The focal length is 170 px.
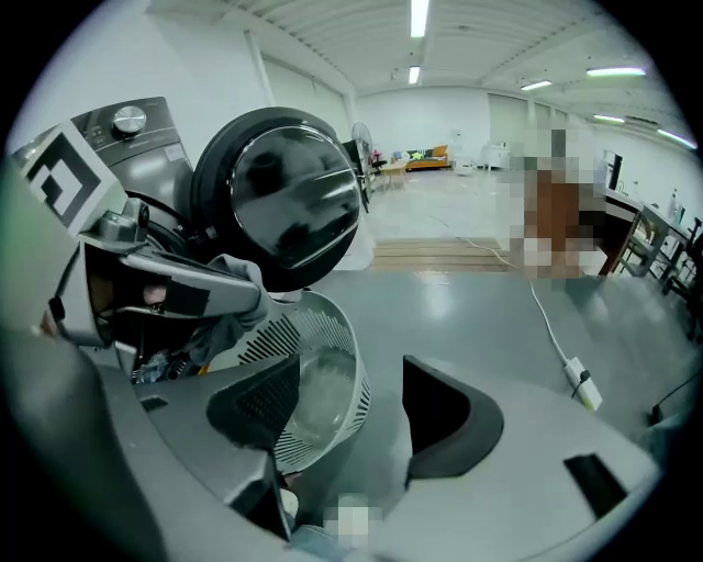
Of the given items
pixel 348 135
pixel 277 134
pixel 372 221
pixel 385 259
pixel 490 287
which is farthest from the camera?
pixel 348 135

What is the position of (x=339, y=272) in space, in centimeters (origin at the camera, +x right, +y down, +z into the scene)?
(-6.3, -2.5, 86.3)

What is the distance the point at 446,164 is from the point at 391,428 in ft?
18.420

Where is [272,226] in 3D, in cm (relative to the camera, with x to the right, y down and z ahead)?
(-16.0, -10.3, 30.8)

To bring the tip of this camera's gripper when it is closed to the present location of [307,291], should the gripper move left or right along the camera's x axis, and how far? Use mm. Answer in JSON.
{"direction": "left", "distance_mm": 94}

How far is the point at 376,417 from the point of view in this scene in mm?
342

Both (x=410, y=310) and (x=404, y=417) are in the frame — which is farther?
(x=410, y=310)

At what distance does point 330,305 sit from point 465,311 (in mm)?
492

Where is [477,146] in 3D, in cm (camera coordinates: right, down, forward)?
(355.4, -372.3, 326.4)

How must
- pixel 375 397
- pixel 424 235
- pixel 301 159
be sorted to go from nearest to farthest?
pixel 301 159 → pixel 375 397 → pixel 424 235

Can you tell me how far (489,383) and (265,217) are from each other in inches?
26.89

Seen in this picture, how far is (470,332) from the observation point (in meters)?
0.459

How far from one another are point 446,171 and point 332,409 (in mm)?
5509

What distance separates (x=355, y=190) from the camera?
0.443 metres

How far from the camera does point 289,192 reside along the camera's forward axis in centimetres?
31.8

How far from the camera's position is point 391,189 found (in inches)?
123.02

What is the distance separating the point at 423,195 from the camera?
8.079 feet

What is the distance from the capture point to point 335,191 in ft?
1.313

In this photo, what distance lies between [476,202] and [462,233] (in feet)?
3.583

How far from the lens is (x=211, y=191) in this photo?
8.80 inches

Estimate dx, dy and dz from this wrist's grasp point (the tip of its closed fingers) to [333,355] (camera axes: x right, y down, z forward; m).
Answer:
(-0.054, 0.204, 0.408)

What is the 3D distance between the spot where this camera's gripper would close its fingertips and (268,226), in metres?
0.295

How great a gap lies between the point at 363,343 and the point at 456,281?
46.8 cm

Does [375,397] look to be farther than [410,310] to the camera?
No

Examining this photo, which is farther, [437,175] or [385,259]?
[437,175]

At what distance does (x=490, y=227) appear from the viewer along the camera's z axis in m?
1.359

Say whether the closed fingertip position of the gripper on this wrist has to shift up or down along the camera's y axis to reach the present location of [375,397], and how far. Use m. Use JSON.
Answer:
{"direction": "down", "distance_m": 0.270}
